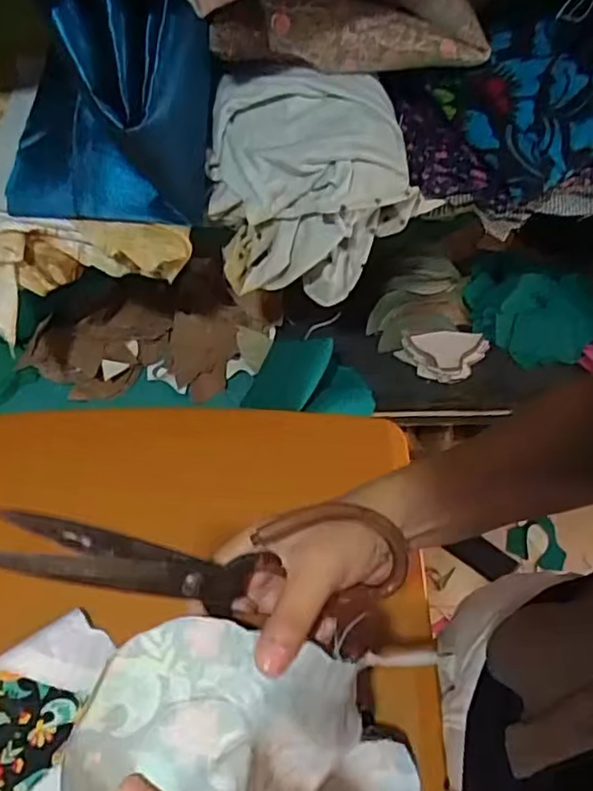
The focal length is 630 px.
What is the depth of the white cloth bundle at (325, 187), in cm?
61.4
